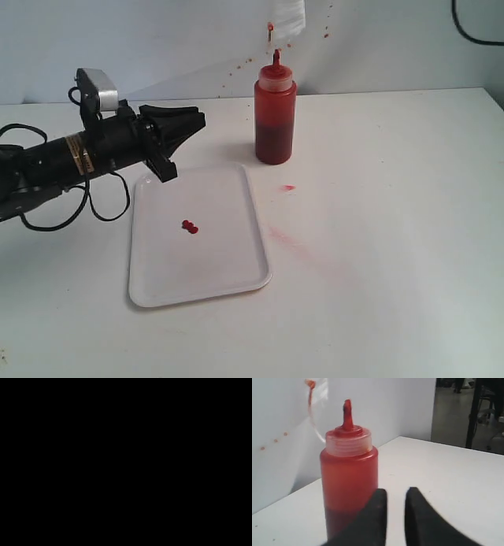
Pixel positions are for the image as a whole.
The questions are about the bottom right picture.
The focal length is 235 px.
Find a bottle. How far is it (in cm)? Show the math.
Position in the image: (348, 485)
Opposite edges: (321, 470), (378, 466)
Apparent size = √((378 − 321)² + (470 − 466)²) = 57 px
Actual size ≈ 6.8 cm
Depth = focal length × actual size ÷ apparent size = 235 × 6.8 ÷ 57 = 28.0 cm
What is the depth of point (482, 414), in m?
3.580
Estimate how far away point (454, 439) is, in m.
2.991
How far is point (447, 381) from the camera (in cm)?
437.9
